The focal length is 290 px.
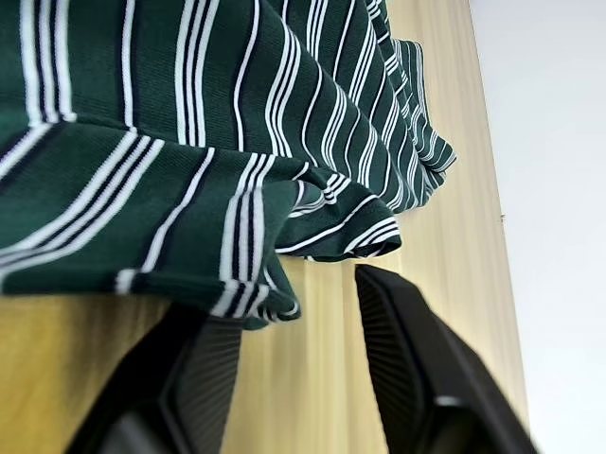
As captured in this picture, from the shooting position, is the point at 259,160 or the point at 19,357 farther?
the point at 259,160

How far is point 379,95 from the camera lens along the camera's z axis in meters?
0.218

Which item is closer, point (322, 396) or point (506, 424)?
point (506, 424)

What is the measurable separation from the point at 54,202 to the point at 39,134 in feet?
0.056

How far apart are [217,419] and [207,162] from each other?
76 millimetres

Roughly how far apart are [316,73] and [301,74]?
1.2 cm

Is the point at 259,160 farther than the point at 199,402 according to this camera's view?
Yes

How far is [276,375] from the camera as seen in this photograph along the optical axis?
12.4 centimetres

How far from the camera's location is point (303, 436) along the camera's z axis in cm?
13.0

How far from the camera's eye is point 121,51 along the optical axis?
0.085 meters

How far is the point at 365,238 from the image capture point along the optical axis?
145mm

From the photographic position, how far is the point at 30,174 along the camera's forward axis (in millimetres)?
69

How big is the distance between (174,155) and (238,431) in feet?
0.330

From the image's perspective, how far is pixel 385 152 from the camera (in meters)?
0.215

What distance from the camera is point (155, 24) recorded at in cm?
8.9

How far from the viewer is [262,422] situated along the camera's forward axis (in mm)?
116

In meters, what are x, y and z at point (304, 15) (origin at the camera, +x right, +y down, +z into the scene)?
(0.001, -0.126, 0.157)

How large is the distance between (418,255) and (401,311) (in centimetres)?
21.4

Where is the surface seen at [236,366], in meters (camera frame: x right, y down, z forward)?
(-0.019, 0.034, 0.082)

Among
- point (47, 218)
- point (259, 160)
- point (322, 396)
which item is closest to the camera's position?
point (47, 218)

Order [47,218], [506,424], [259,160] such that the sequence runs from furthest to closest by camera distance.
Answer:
[259,160], [47,218], [506,424]

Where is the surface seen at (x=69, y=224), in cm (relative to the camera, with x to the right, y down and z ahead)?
(-5.9, -0.5, 7.3)

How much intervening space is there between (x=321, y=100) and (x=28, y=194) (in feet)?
0.414
